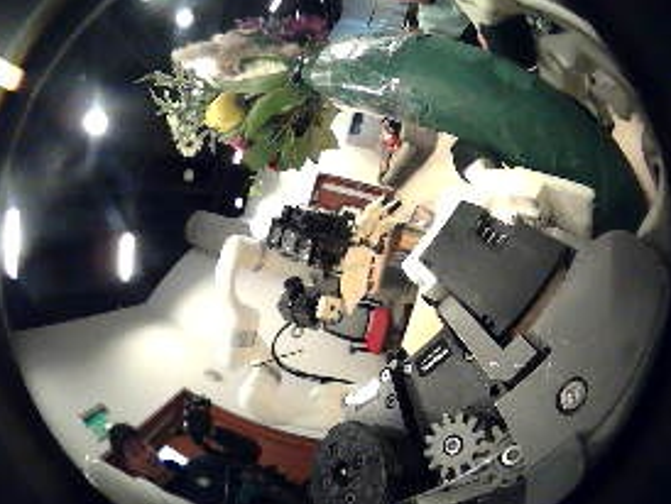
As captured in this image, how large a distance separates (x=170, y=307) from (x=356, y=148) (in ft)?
15.484

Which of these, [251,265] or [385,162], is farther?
[385,162]

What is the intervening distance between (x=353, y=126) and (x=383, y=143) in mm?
736

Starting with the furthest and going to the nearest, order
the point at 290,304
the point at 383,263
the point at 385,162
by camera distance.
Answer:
the point at 385,162, the point at 383,263, the point at 290,304

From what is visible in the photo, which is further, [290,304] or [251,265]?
[251,265]

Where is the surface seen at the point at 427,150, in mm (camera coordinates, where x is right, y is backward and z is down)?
(1385, -2377, -1518)

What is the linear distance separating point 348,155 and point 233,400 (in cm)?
471.9

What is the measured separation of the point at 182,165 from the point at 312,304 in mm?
3999

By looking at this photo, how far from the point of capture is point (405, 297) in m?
2.448

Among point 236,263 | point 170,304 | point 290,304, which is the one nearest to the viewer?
point 290,304

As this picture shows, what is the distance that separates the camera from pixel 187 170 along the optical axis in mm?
2489

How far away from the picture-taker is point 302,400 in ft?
5.385

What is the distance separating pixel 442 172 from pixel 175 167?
14.121ft

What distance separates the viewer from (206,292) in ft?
7.764

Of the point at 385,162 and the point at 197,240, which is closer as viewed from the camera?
the point at 197,240

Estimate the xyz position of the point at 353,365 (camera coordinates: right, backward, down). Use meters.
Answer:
(0.231, -2.122, 1.440)

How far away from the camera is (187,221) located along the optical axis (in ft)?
9.510

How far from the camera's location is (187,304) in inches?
83.33

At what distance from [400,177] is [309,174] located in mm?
1976

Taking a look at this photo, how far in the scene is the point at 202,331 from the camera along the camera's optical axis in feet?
6.256

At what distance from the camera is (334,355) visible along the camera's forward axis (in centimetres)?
217.7

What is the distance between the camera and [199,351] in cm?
170.3

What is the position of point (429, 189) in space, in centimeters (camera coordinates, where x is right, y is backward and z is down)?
(130.7, -231.5, -85.7)
